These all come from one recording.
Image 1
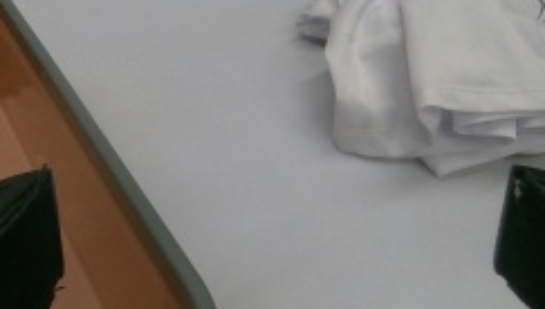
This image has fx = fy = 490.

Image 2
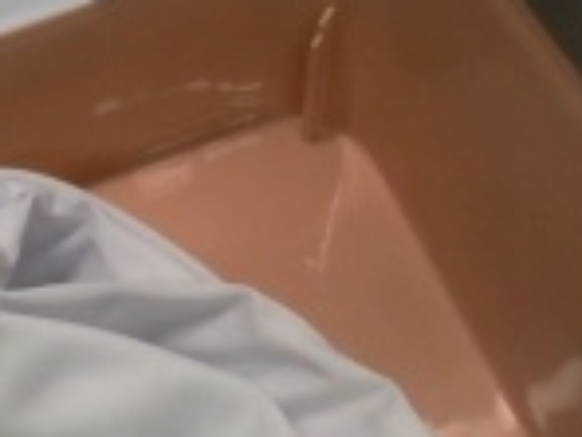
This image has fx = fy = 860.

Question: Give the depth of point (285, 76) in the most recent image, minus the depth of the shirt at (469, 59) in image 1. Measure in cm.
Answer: -6.0

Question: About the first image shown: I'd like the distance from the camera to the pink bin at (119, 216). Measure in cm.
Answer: 13.6

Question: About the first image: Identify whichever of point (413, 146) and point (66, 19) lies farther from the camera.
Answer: point (66, 19)

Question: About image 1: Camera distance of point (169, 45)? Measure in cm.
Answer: 34.2

